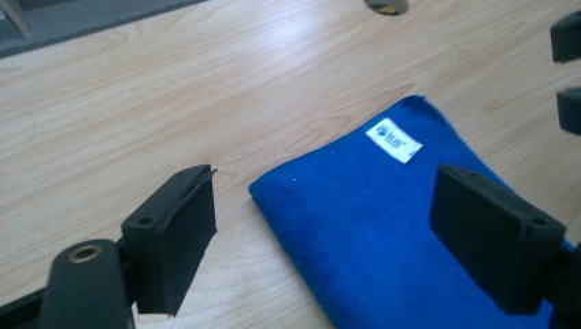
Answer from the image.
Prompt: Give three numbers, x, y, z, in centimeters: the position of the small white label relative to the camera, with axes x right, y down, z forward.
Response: (6.9, -2.2, 21.6)

